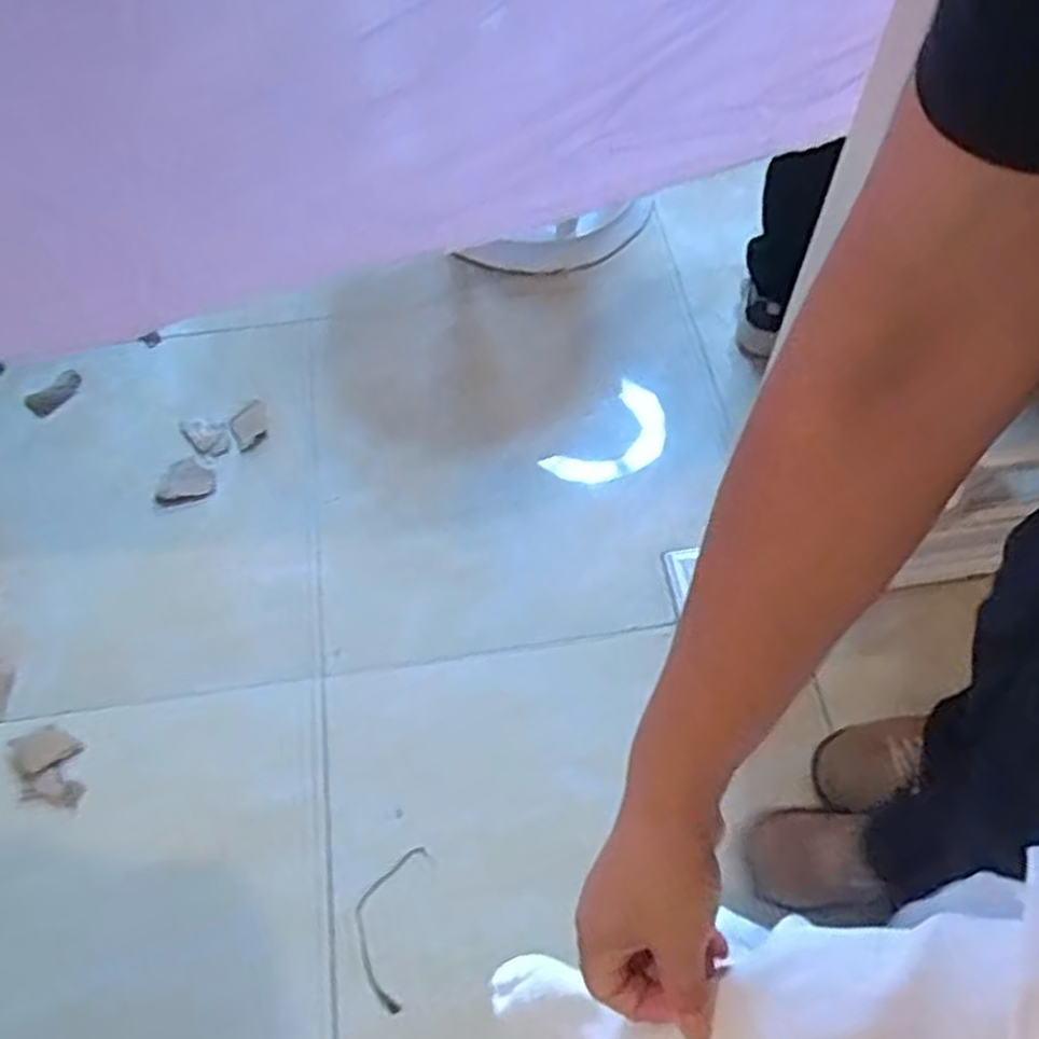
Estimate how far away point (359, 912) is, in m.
0.865
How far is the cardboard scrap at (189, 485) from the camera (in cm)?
110.5
